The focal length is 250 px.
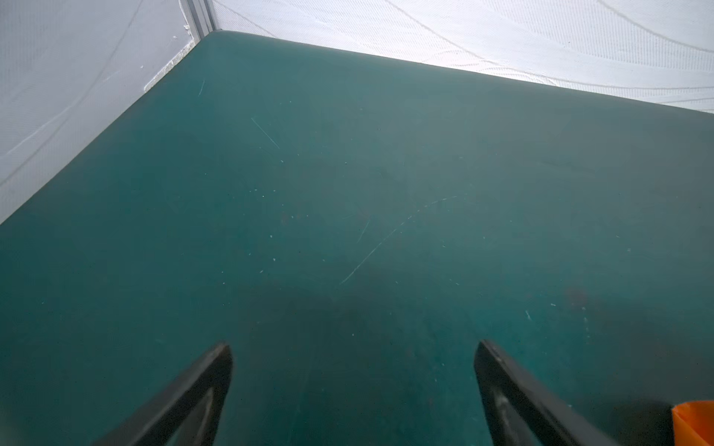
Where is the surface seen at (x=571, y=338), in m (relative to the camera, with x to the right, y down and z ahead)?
(0.137, 0.071, 0.157)

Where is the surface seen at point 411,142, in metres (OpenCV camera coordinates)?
(0.058, -0.070, 0.250)

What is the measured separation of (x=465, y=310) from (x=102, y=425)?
0.202 meters

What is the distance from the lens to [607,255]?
0.192 m

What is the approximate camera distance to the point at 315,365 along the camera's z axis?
5.50 inches

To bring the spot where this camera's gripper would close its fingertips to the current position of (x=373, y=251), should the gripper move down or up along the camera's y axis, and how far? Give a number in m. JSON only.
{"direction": "up", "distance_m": 0.028}

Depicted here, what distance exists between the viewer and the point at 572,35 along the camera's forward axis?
29.0cm

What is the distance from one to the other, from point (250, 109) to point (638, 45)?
45.0 centimetres

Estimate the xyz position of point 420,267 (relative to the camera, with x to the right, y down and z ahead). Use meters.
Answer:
(0.047, 0.033, 0.177)

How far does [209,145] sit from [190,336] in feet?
0.516

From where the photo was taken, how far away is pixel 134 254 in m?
0.167

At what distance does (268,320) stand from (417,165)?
17.1cm

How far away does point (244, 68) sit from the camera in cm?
31.1

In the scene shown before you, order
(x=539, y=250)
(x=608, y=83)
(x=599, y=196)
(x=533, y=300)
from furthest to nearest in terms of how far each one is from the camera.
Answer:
(x=608, y=83) → (x=599, y=196) → (x=539, y=250) → (x=533, y=300)

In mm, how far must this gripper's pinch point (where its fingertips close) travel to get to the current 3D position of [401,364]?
62

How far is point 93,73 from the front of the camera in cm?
25.4

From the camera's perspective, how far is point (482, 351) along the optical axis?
0.303 ft

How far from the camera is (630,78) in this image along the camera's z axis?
31.7 cm

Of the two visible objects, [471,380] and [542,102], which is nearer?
[471,380]

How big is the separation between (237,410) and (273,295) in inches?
2.22

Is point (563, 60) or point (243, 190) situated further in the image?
point (563, 60)

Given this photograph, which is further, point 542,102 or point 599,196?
point 542,102

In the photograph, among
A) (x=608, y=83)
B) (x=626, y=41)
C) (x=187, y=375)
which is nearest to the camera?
(x=187, y=375)

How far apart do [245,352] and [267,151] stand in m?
0.157

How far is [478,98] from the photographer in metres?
0.309

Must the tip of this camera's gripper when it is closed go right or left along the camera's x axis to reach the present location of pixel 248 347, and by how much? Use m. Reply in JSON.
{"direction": "left", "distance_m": 0.061}

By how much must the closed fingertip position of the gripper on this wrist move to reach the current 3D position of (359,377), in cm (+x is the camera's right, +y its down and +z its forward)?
(0.3, 3.2, 4.3)
